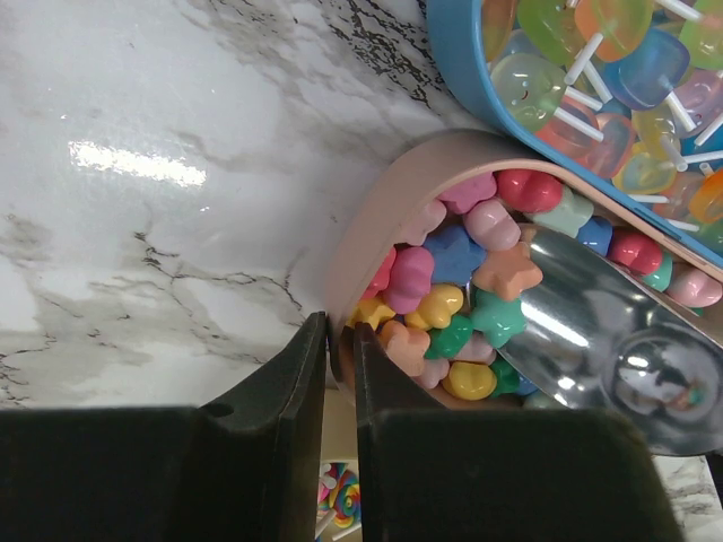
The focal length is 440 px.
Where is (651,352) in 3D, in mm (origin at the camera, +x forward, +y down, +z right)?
(167, 29, 110)

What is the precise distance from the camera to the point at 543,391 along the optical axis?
181mm

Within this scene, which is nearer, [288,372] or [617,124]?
[288,372]

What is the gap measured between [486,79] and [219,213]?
3.77 inches

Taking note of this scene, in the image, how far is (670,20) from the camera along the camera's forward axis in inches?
5.00

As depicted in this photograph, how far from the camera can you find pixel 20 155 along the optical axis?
0.13 meters

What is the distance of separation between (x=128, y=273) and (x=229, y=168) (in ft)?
0.18

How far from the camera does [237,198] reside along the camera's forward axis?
150 millimetres

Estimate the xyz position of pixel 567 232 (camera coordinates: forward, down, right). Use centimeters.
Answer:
(16.2, -1.6, 7.5)

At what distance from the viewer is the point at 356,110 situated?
0.14 m

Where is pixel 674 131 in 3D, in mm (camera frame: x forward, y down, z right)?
(145, -48, 103)

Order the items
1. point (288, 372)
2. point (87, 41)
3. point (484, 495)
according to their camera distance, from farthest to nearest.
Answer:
point (87, 41) > point (288, 372) > point (484, 495)

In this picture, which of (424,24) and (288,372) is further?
(424,24)

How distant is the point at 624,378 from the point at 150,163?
19.0cm

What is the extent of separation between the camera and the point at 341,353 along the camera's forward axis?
0.15 m

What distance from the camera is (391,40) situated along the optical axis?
0.13 metres

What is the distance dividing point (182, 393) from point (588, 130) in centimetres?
18.5

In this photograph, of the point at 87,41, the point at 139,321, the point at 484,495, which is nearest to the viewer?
the point at 484,495

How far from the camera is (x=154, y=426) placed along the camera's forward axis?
0.04m

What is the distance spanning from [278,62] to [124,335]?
0.380 ft

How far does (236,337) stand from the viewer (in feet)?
0.59

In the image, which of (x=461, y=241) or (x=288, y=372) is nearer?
(x=288, y=372)

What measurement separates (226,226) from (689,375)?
0.590 ft
